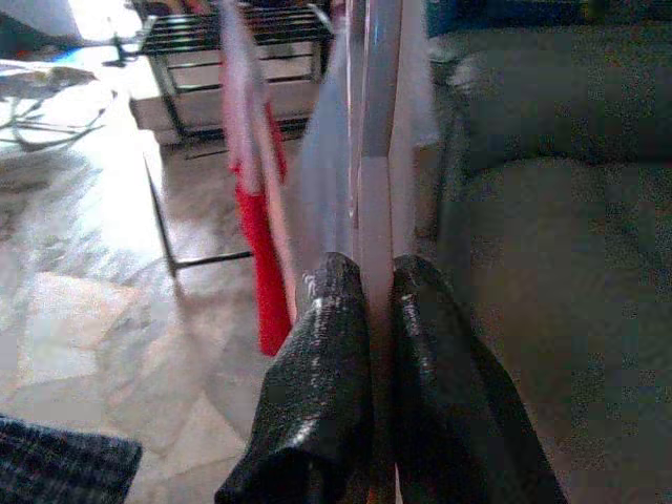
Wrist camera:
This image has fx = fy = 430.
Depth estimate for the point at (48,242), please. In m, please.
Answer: approximately 1.259 m
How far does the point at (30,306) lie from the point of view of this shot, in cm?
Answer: approximately 107.3 cm
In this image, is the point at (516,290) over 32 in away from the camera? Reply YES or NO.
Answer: NO
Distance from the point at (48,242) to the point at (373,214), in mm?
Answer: approximately 1454 mm
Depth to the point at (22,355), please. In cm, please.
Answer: approximately 96.5 cm
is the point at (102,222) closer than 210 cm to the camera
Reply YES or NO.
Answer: YES
